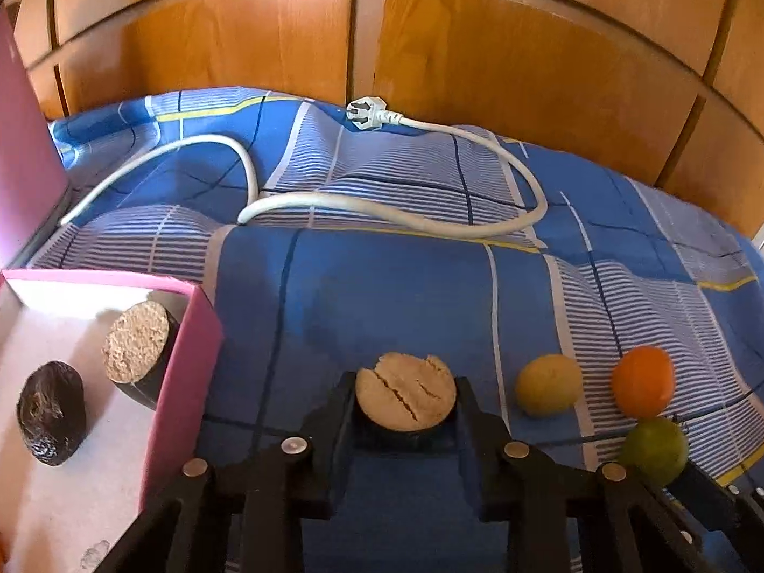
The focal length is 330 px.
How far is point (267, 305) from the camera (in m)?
0.130
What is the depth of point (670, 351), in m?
0.153
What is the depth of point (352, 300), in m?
0.138
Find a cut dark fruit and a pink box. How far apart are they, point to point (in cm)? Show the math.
Cut dark fruit: at (405, 400), depth: about 10.0 cm
Pink box: at (183, 381), depth: about 8.5 cm
Gap in the image plane: about 7.0 cm
Depth gap = 10.0 - 8.5 = 1.5 cm
Total distance = sqrt(gap in the image plane^2 + depth gap^2) = sqrt(7.0^2 + 1.5^2) = 7.2 cm
